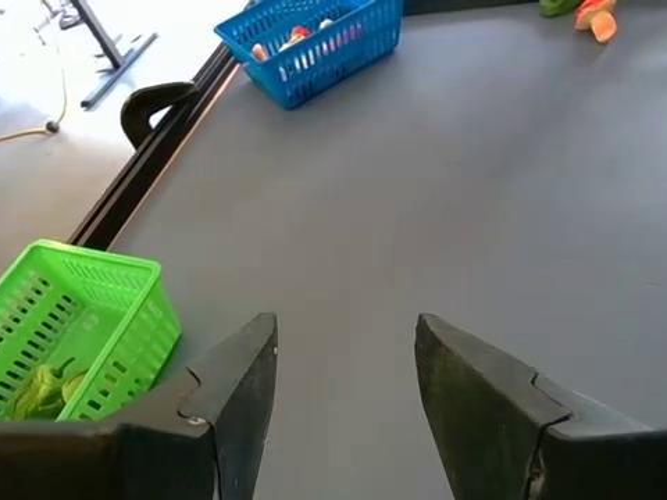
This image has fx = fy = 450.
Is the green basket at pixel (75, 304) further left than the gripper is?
yep
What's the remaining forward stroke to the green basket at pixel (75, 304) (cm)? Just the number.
18.5
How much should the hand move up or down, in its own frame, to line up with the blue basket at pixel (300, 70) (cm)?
7.3 up
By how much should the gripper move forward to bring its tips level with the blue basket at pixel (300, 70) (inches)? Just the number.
12.4
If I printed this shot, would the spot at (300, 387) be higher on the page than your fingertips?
nope
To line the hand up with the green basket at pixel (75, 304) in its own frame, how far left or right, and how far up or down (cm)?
17.5 to the left, 8.5 down
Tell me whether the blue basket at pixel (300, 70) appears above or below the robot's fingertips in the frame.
above
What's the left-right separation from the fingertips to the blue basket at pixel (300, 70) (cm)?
1.9 to the left
